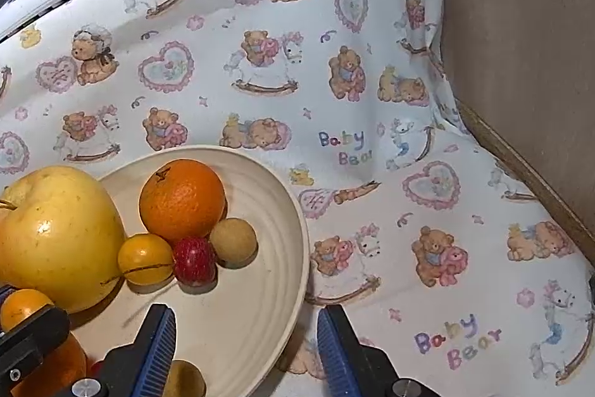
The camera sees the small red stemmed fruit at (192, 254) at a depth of 19 cm.
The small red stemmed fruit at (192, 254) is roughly 2 cm across.
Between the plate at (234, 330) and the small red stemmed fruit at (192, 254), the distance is 4 cm.
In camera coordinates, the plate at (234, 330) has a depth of 18 cm.
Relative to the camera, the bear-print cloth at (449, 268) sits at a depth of 17 cm.
